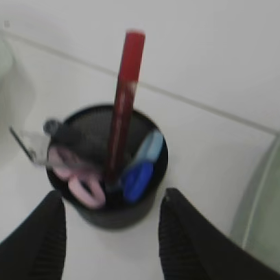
Question: How far does the camera sit from the blue glue located at x=138, y=172?
Answer: Looks like 20.8 cm.

Question: I need the actual distance from the blue glue located at x=138, y=172 to the red glue located at x=123, y=107, not the on-screen one.
Answer: Approximately 4.3 cm.

Question: Along the viewing direction, how far away is the red glue located at x=123, y=107?
Answer: About 19.2 cm from the camera.

Question: Between the spot at pixel x=43, y=183 and the spot at pixel x=204, y=73, which is further from where the shot was taken?
Answer: Looks like the spot at pixel x=204, y=73.

Question: Estimate the camera's range to the spot at pixel x=162, y=10.
Answer: Estimated at 42.2 cm.

